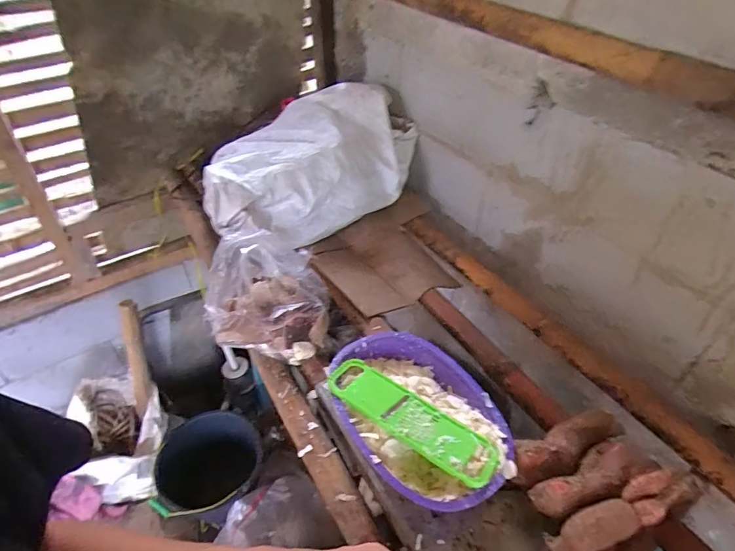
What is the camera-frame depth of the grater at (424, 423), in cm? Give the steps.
Opposite edges: (332, 371), (494, 473)
Actual span across the line of sight ≈ 28.4 cm
Span in pixels = √((494 − 332)² + (473 − 371)²) = 191 px
Focal length ≈ 440 px
Depth = focal length × actual span ÷ span in pixels = 440 × 28.4 ÷ 191 = 65.4 cm
